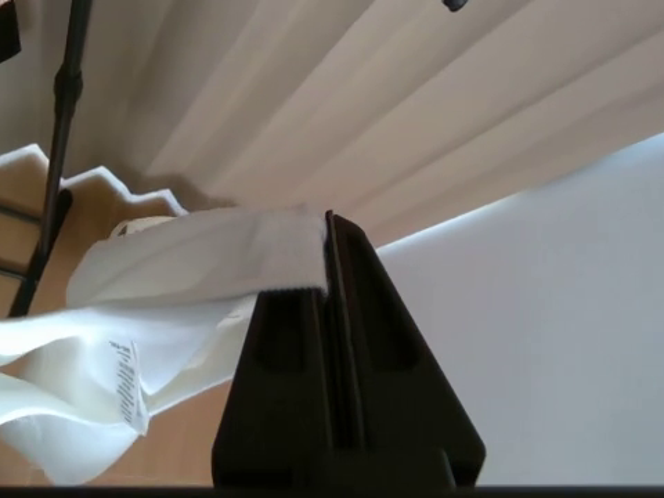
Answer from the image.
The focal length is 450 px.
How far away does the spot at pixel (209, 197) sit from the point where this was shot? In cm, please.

132.0 centimeters

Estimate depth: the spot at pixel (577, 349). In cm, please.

92.8 centimeters

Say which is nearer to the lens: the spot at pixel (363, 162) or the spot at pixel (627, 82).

The spot at pixel (627, 82)

